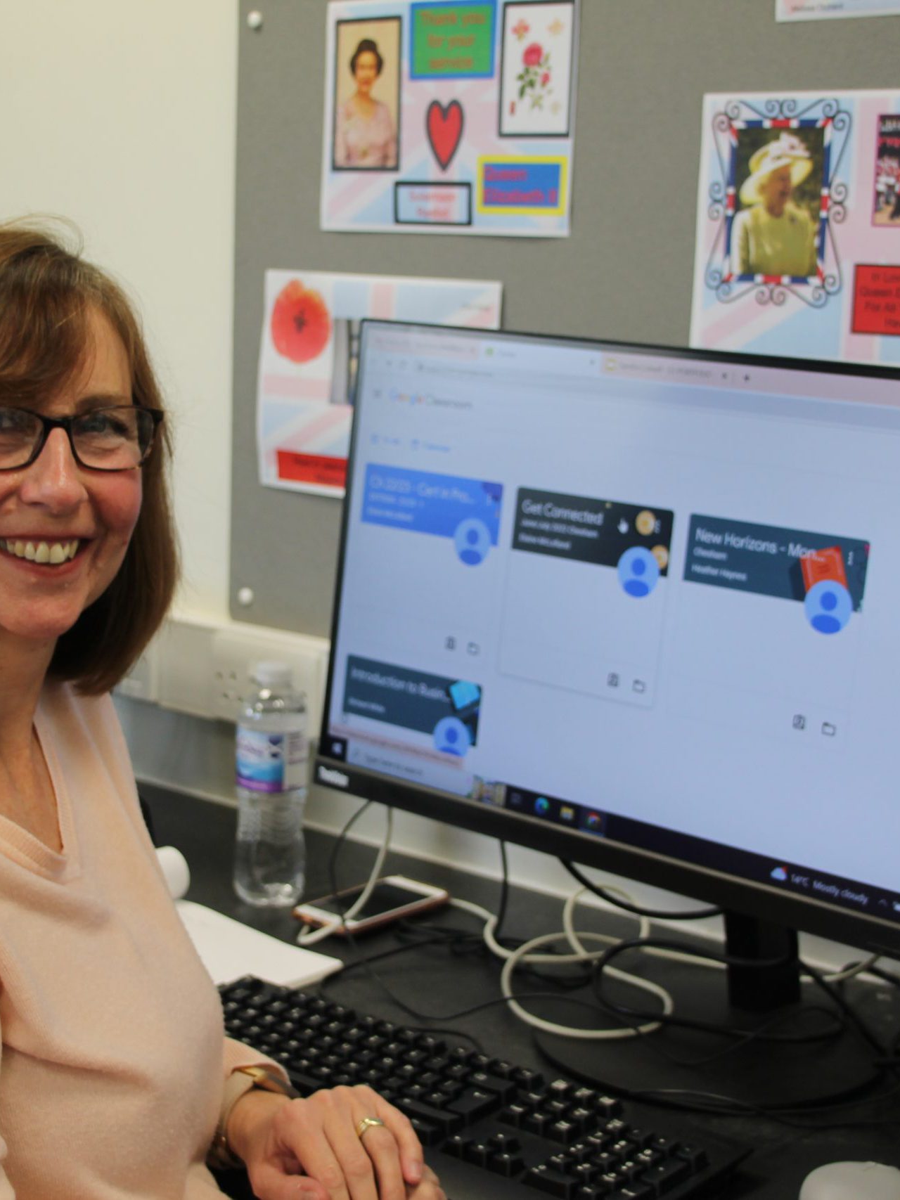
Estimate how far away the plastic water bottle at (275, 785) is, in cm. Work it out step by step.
Edge pixels: (273, 663), (270, 908)
Real span ≈ 24.9 cm
Span in the image = √((273 − 270)² + (908 − 663)²) = 245 px
Focal length ≈ 1530 px
Depth = focal length × real span / span in the image = 1530 × 24.9 / 245 = 155.5 cm
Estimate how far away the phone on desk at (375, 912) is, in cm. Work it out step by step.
Edge pixels: (308, 927), (435, 886)
Real span ≈ 12.8 cm
Span in the image = √((435 − 308)² + (927 − 886)²) = 133 px
Depth = focal length × real span / span in the image = 1530 × 12.8 / 133 = 147.2 cm
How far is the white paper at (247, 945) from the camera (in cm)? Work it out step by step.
Edge pixels: (177, 904), (340, 969)
Real span ≈ 15.5 cm
Span in the image = √((340 − 177)² + (969 − 904)²) = 175 px
Depth = focal length × real span / span in the image = 1530 × 15.5 / 175 = 135.5 cm
